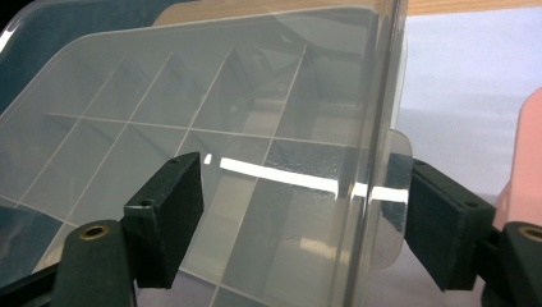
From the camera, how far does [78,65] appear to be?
27.9 centimetres

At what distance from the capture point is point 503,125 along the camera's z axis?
0.17 m

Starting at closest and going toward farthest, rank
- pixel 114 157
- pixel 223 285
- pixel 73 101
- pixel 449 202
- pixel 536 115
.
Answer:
pixel 449 202
pixel 536 115
pixel 223 285
pixel 114 157
pixel 73 101

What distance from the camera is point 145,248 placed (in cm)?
6.7

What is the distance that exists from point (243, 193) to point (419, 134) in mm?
131

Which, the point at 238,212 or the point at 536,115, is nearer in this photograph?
the point at 536,115

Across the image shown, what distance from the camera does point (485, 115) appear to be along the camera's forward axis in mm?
181

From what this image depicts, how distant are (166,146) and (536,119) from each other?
0.695 feet

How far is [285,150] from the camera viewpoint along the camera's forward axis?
6.18 inches

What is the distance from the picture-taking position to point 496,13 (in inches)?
8.52

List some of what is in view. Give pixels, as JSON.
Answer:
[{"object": "transparent lid", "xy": [211, 109]}]

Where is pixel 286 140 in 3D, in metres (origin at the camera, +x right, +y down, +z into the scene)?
(0.009, -0.007, 0.152)

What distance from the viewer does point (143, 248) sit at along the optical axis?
0.07m

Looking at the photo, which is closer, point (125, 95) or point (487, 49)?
point (487, 49)

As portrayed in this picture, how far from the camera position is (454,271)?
0.222ft

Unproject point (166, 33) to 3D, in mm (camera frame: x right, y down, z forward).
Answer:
(-86, -99, 229)

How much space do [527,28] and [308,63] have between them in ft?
0.54

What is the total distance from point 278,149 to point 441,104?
0.13 metres
